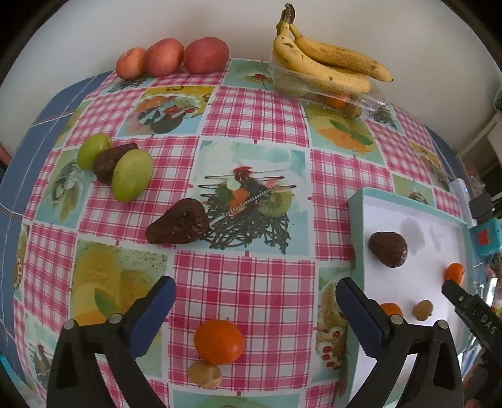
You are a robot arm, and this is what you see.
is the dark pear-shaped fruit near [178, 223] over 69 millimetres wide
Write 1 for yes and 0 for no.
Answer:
0
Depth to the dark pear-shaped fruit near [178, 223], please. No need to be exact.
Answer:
Its depth is about 14 centimetres.
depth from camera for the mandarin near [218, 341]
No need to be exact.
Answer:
The camera is 11 centimetres from the mandarin near [218, 341].
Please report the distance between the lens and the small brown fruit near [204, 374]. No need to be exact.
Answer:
11 centimetres from the camera.
